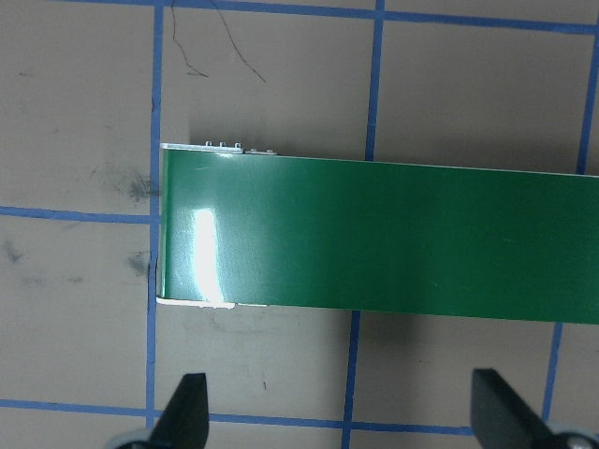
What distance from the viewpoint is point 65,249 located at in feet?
1.657

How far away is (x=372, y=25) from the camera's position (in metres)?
0.475

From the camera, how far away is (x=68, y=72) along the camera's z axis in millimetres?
482

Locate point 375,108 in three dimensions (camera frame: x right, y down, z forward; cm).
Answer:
(8.1, -12.9, 48.5)

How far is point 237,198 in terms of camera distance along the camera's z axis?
1.406 ft

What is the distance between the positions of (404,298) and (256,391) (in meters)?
0.221

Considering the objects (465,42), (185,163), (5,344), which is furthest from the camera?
(5,344)

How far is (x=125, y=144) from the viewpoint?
49.1 cm

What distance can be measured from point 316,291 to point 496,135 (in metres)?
0.270

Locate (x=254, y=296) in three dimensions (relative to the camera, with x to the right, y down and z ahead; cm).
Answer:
(-5.0, 7.4, 43.8)

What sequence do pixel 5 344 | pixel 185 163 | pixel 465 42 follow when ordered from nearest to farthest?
1. pixel 185 163
2. pixel 465 42
3. pixel 5 344

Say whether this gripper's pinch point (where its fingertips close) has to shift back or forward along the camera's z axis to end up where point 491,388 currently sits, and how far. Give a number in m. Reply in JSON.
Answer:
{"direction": "back", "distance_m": 0.030}

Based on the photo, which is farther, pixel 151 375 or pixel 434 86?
pixel 151 375

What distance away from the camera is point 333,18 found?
47.4 centimetres

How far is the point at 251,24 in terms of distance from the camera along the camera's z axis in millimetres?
475

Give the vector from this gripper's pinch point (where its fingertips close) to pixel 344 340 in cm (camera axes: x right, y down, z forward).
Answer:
(3.7, 8.0, 35.6)

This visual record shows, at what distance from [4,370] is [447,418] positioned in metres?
0.543

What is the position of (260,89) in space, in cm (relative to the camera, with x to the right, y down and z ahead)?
(-4.8, -15.0, 48.4)

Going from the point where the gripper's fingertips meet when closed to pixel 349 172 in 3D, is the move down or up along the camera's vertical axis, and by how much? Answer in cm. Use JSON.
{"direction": "up", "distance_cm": 10.9}

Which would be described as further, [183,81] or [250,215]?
[183,81]

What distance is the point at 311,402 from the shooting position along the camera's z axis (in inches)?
20.70

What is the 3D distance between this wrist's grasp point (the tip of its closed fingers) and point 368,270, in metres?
0.280

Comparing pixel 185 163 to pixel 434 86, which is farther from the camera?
pixel 434 86

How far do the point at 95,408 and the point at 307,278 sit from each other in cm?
32.2

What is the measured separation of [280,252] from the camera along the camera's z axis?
1.425 feet

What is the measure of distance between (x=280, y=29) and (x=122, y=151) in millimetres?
224

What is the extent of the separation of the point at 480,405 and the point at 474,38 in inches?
17.64
